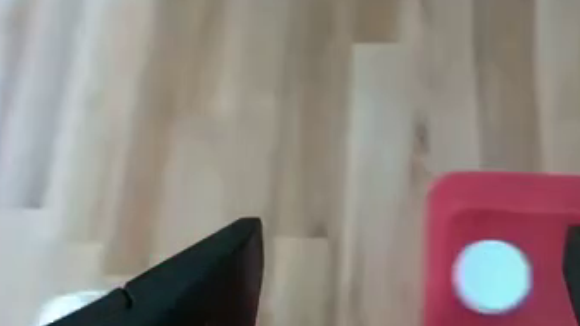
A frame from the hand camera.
Input: I'm checking: pixel (x=304, y=105) further than 30 inches from the camera? Reply YES or NO.
Output: NO
Input: What depth does the camera see pixel (x=242, y=103) at? Tell me briefly.
Output: About 16.5 inches.
Input: Say which is more distant from the camera: pixel (x=577, y=270) or pixel (x=124, y=117). Answer in a sentence.
Output: Pixel (x=124, y=117) is further.
Input: For the log: distance between pixel (x=265, y=299) and pixel (x=242, y=103)? Tell me briefly.
Output: Around 5.6 inches.
